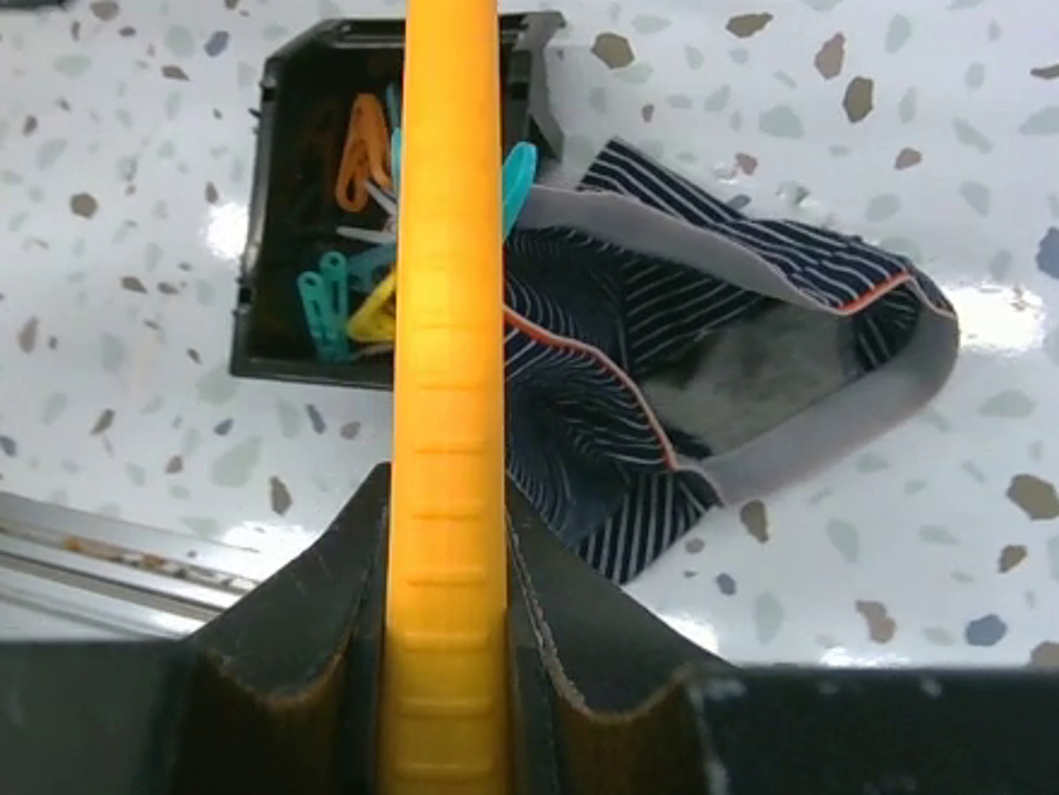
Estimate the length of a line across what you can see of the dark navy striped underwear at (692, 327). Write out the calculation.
Real span ≈ 16.6 cm
Endpoints: (594, 161), (785, 483)
Span in pixels = sqrt((785 - 594)^2 + (483 - 161)^2) = 374 px
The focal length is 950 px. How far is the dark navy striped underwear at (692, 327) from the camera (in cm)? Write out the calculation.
Distance = focal length * real span / span in pixels = 950 * 16.6 / 374 = 42.2 cm
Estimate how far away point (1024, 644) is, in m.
0.378
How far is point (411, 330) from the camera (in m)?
0.094
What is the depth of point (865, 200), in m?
0.410
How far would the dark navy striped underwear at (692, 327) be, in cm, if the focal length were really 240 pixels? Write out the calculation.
Distance = focal length * real span / span in pixels = 240 * 16.6 / 374 = 10.7 cm
